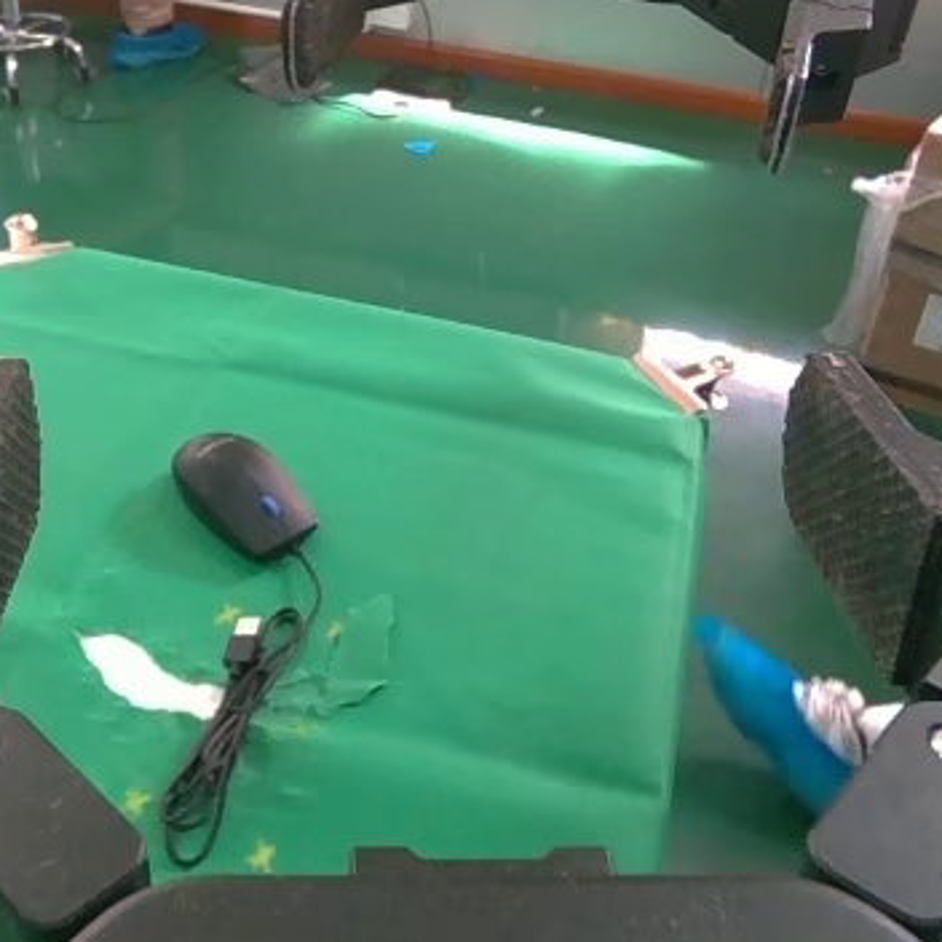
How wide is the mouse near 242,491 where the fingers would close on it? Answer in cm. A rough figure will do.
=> Just about 6 cm.
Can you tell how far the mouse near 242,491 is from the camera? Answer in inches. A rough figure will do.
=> I'd estimate 27 in.
